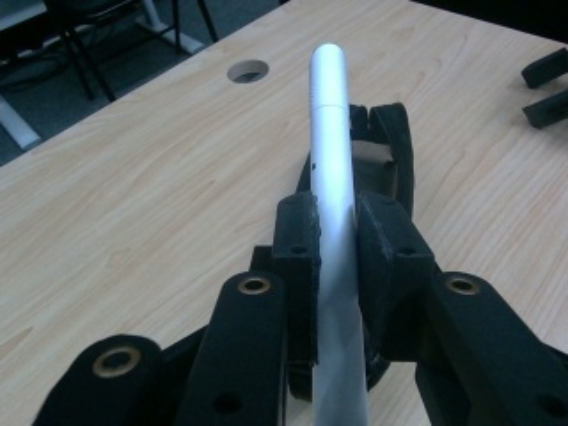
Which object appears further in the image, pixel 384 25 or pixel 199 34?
pixel 199 34

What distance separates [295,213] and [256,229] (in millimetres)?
220

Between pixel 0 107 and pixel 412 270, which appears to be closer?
pixel 412 270

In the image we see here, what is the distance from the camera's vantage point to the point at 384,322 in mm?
80

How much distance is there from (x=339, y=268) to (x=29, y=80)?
205.3 cm

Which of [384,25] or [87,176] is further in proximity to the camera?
[384,25]

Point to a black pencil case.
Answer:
(386, 148)

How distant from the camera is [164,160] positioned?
377 millimetres

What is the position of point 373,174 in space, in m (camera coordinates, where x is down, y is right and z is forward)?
(-0.033, 0.078, 0.332)

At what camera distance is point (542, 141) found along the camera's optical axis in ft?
1.093

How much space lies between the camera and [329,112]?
12.5cm

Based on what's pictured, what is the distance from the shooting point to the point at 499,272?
263 mm

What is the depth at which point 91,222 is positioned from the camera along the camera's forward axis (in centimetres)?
33.8

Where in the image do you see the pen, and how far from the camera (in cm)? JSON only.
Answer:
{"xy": [331, 141], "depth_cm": 11.9}

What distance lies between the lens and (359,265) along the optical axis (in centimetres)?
9.9

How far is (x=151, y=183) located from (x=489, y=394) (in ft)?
1.138

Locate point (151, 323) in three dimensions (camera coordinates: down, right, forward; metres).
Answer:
(0.077, -0.092, 0.272)

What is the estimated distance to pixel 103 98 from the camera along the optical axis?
5.091 ft

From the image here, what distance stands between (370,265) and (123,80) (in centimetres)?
174.9
